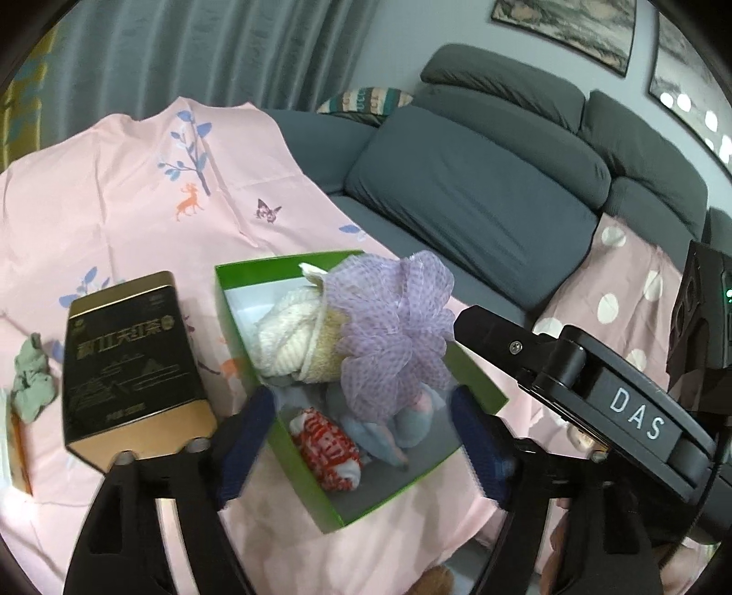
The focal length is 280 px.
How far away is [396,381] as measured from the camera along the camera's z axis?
0.161m

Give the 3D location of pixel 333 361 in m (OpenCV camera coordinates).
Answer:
(-0.020, 0.034, 0.192)

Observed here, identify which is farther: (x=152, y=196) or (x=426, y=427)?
(x=152, y=196)

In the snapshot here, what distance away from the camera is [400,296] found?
0.578ft

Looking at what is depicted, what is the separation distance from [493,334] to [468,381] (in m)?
0.192

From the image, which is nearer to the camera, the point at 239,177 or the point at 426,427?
the point at 426,427

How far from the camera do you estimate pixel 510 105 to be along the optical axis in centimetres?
59.2

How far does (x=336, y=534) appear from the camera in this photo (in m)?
0.175

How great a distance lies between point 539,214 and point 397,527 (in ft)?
2.193

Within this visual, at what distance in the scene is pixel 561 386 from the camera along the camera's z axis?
64 millimetres

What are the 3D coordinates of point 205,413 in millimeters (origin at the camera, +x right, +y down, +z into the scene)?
(-100, 64, 152)

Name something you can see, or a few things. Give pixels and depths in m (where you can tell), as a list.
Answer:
- blue-and-pink plush (394,426)
- grey sofa (481,192): 0.589 m
- red-and-white cloth (327,449): 0.183 m
- purple mesh bath pouf (394,330)
- black-and-gold tea tin (137,362): 0.146 m
- open green box (302,476): 0.157 m

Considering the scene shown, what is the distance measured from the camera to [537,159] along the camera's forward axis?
57.7 centimetres

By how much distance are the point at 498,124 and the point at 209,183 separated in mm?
764

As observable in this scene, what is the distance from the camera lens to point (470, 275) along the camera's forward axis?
626 millimetres

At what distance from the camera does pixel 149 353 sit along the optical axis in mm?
154

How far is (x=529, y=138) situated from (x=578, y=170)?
0.534 feet

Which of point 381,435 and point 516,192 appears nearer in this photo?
point 381,435
